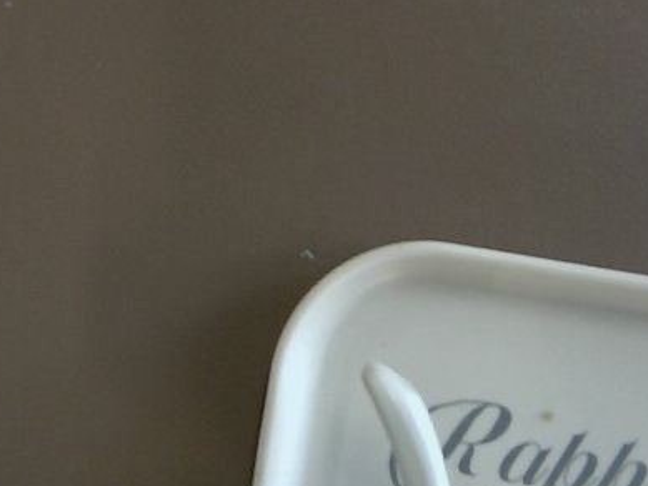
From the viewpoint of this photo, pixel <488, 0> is 7.1 inches away.
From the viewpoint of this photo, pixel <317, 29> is 7.3 inches away.
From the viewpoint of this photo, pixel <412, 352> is 7.2 inches away.
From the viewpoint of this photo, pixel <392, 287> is 7.1 inches away.
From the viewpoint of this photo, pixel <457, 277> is 6.9 inches away.
